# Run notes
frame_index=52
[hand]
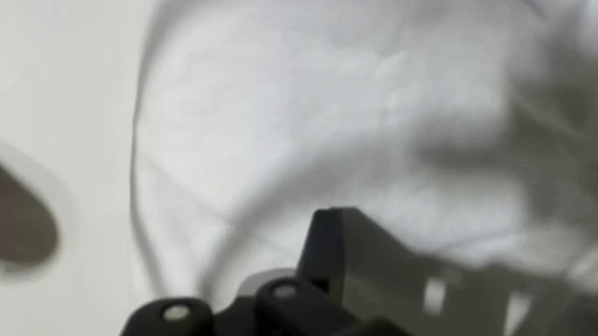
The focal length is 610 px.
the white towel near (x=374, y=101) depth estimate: 6.3 inches
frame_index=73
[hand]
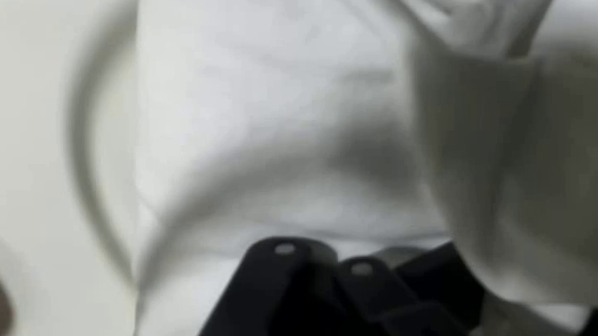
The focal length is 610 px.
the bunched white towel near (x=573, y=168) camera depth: 5.1 inches
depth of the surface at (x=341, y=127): 5.8 inches
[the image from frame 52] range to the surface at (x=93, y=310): 9.5 inches
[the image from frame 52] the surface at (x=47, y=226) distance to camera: 8.9 inches
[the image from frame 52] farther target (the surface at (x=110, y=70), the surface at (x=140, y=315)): the surface at (x=110, y=70)
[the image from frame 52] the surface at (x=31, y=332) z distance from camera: 9.8 inches
